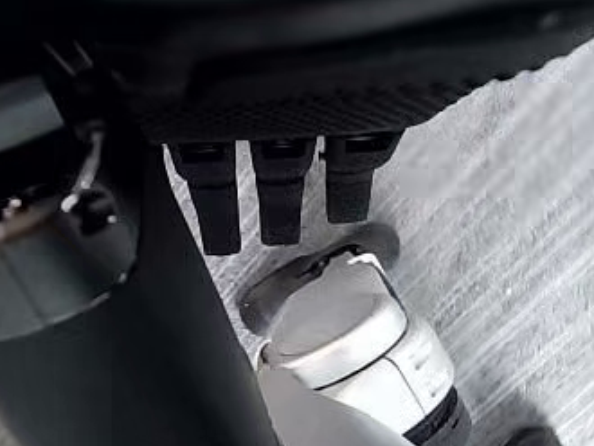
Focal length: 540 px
What distance is the point at x=584, y=150 from the camera at?
=> 61.5 cm.
Who is nearer to the camera, the point at x=294, y=276 or the point at x=155, y=374?
=> The point at x=155, y=374.
distance camera the point at x=355, y=119
=> 8.0 cm.
Depth ordering question: the point at x=234, y=344 in front of the point at x=67, y=213 relative to the camera? (yes/no)
=> No.
i need the depth for the point at x=567, y=277
=> 62.1 cm.
